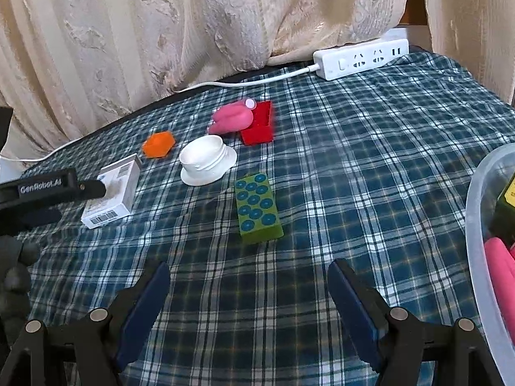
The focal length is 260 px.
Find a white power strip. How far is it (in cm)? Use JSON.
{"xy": [361, 59], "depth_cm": 33.4}
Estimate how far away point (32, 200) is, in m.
0.135
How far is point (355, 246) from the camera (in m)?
0.158
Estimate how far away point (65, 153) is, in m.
0.524
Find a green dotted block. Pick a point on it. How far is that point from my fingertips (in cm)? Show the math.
Where the fingertips would meet: pixel (252, 264), depth ≈ 12.9 cm
Green dotted block: pixel (258, 208), depth ≈ 18.8 cm
Forward = object depth − fingertip depth = 18.8 − 12.9 = 5.9 cm
Right of the fingertips ≈ 0.5 cm
Down from the fingertips ≈ -2.6 cm
Total distance = √(forward² + right² + down²) = √(5.9² + 0.5² + (-2.6)²) = 6.5 cm
